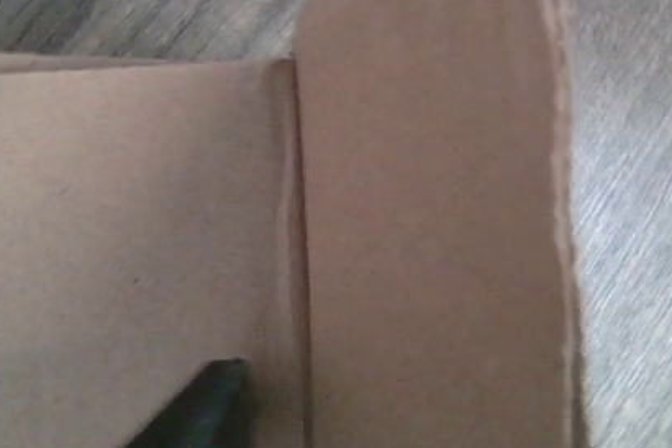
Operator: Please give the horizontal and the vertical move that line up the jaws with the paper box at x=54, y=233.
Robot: Translate 0.051 metres left and 0.015 metres up.
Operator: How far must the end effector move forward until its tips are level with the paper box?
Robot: That'd be 0.021 metres.
